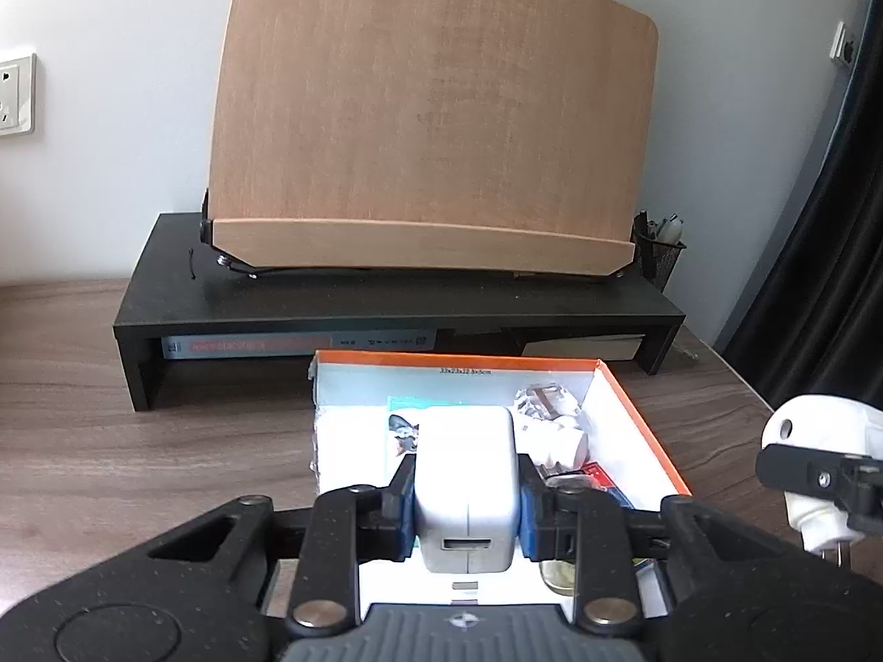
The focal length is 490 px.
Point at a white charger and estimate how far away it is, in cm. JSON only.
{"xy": [467, 484], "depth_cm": 12.5}
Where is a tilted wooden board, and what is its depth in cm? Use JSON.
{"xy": [430, 100], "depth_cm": 35.2}
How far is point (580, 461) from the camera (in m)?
0.330
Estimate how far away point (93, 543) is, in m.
0.214
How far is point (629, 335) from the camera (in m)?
0.488
